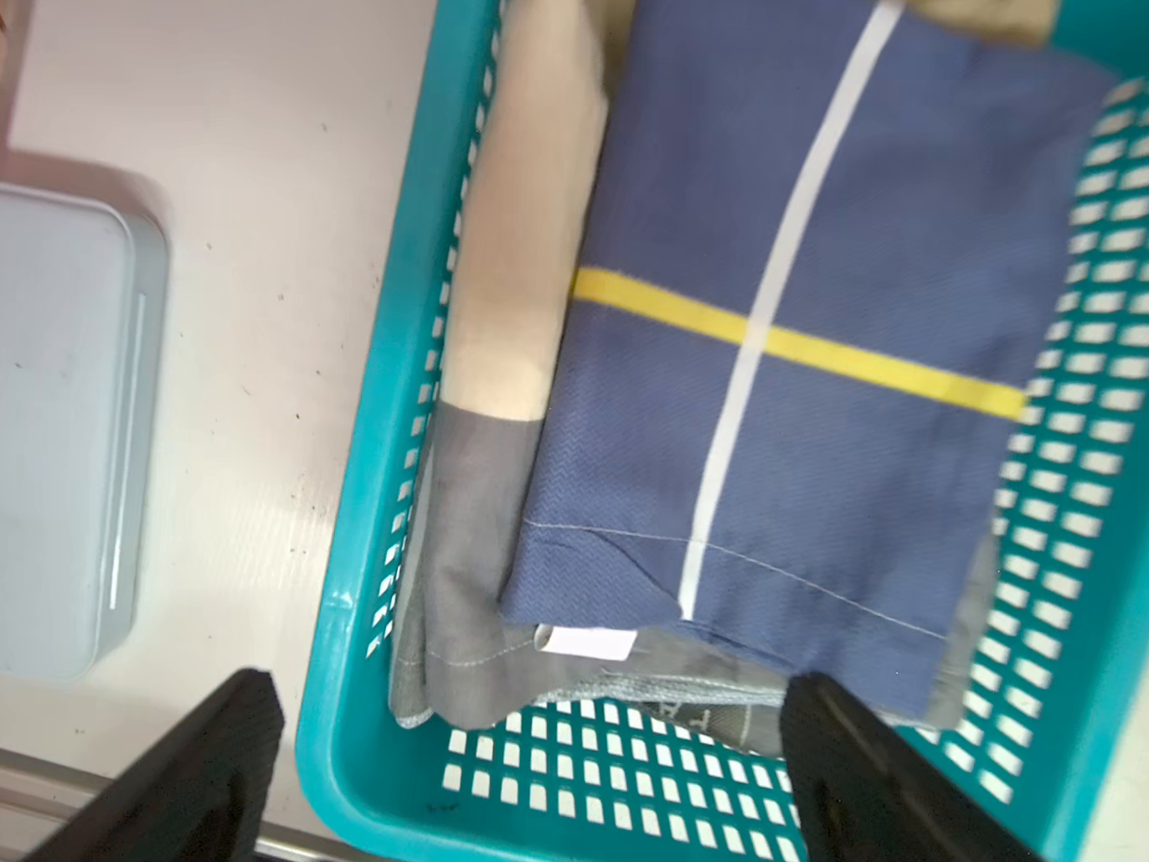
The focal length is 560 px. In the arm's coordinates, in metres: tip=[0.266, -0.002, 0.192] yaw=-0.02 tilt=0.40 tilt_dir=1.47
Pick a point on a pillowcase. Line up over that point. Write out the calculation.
Pillowcase: pixel (811, 327)
Going straight down, the gripper lands at: (516, 537)
Gap right in the image ≈ 0.102 m
Gap up in the image ≈ 0.063 m
Image right, in the arm's axes = (cos(yaw), sin(yaw)) = (cos(-0.02), sin(-0.02)) = (1.000, -0.020)
Image up, in the arm's axes = (-sin(yaw), cos(yaw)) = (0.020, 1.000)
Move = gap right × image right + gap up × image up = 0.102 × (1.000, -0.020) + 0.063 × (0.020, 1.000) = (0.103, 0.061) m
Target = tip + move = (0.266, -0.002) + (0.103, 0.061) = (0.369, 0.059) m
Length of the move = √(0.103² + 0.061²) = 0.120 m
Already lined up (within 0.02 m)? 0.120 ≥ 0.02, so no
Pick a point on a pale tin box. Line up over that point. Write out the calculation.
Pale tin box: pixel (15, 422)
Going straight down, the gripper lands at: (516, 537)
Gap right in the image ≈ -0.214 m
Gap up in the image ≈ 0.027 m
Image right, in the arm's axes = (cos(yaw), sin(yaw)) = (cos(-0.02), sin(-0.02)) = (1.000, -0.020)
Image up, in the arm's axes = (-sin(yaw), cos(yaw)) = (0.020, 1.000)
Move = gap right × image right + gap up × image up = -0.214 × (1.000, -0.020) + 0.027 × (0.020, 1.000) = (-0.213, 0.031) m
Target = tip + move = (0.266, -0.002) + (-0.213, 0.031) = (0.053, 0.029) m
Length of the move = √((-0.213)² + 0.031²) = 0.215 m
Already lined up (within 0.02 m)? 0.215 ≥ 0.02, so no
